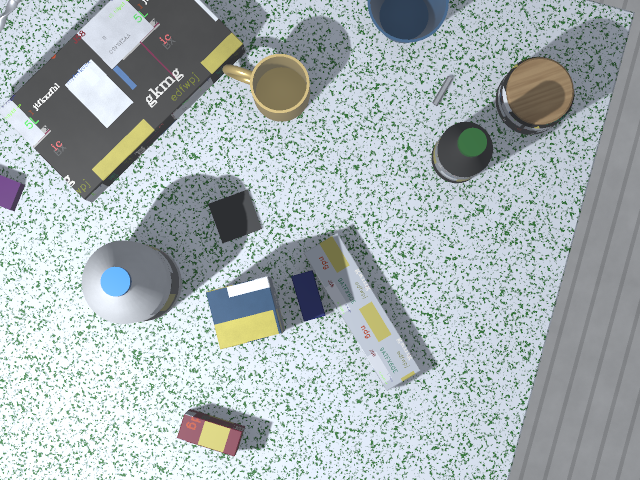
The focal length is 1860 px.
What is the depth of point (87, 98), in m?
2.12
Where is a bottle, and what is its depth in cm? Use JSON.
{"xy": [131, 282], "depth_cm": 189.0}
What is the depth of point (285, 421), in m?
2.18
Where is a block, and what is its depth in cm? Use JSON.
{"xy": [308, 295], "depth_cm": 216.3}
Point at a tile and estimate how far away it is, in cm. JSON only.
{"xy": [235, 216], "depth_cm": 218.5}
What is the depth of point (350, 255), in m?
2.15
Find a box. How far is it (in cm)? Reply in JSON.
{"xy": [362, 311], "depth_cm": 214.6}
